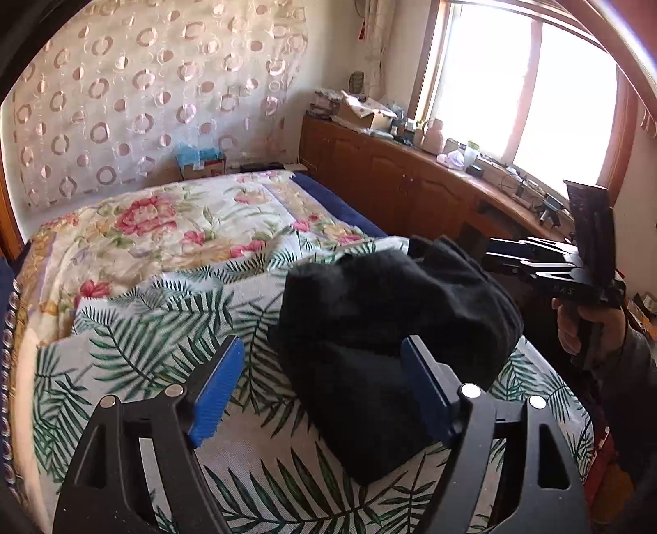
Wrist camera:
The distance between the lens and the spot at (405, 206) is 1.34 m.
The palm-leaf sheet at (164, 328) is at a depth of 0.19 m.
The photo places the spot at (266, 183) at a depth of 1.13 m.
